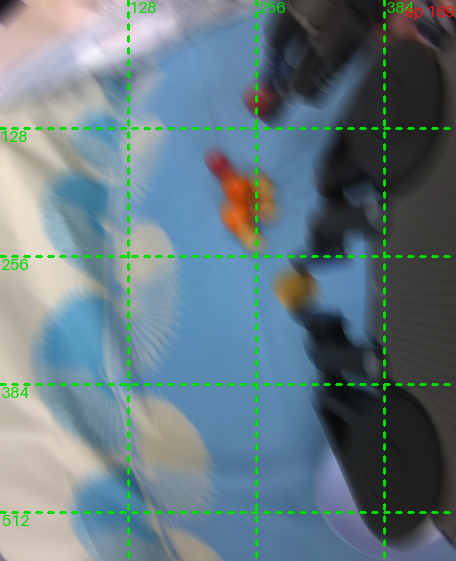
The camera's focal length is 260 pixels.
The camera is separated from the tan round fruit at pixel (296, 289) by 13.1 centimetres.
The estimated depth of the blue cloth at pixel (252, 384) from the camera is 26.6 centimetres.
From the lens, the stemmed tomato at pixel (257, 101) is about 19.5 centimetres away.
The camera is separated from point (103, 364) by 34.9 centimetres.
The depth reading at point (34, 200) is 34.4 centimetres.
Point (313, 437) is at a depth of 21.8 centimetres.
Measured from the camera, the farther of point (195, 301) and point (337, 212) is point (195, 301).
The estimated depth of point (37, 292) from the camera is 33.7 centimetres.
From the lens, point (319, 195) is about 24.5 centimetres away.
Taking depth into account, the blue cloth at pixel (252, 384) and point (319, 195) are 21.1 centimetres apart.
